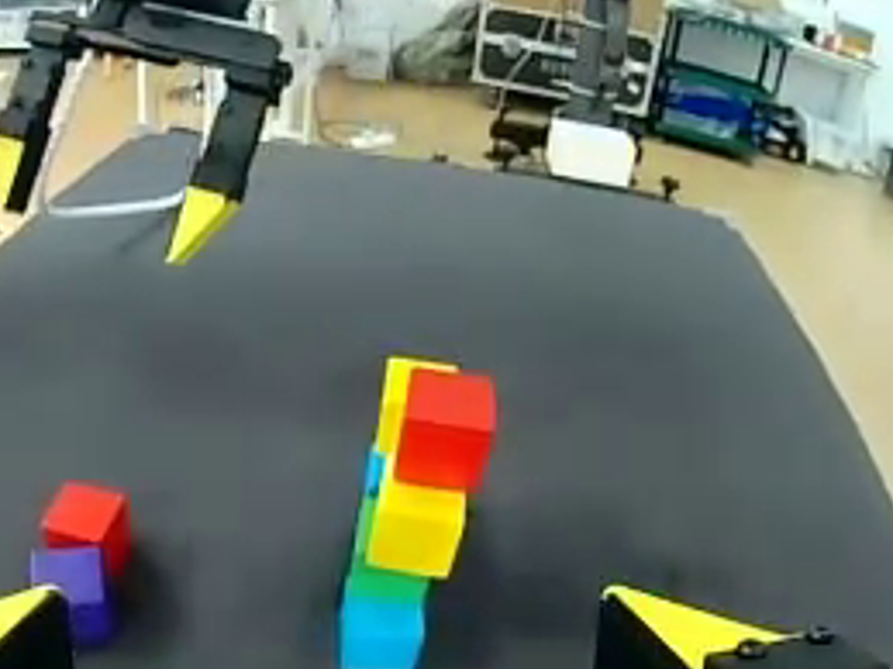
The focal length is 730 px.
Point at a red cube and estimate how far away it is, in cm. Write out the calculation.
Pixel: (449, 422)
Opposite edges: (436, 489), (459, 374)
Size in the image = sqrt((459 - 436)^2 + (489 - 374)^2) = 117 px
Real size ≈ 4.0 cm
Distance from the camera = focal length * real size / size in the image = 730 * 4.0 / 117 = 25.0 cm
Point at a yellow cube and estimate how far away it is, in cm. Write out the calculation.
Pixel: (418, 532)
Opposite edges: (372, 521), (460, 538)
Size in the image = sqrt((460 - 372)^2 + (538 - 521)^2) = 90 px
Real size ≈ 3.1 cm
Distance from the camera = focal length * real size / size in the image = 730 * 3.1 / 90 = 25.1 cm
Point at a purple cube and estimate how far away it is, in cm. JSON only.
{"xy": [56, 567], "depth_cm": 27.1}
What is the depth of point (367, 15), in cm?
404.8
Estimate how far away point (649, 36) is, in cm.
349.3
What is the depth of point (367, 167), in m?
0.74
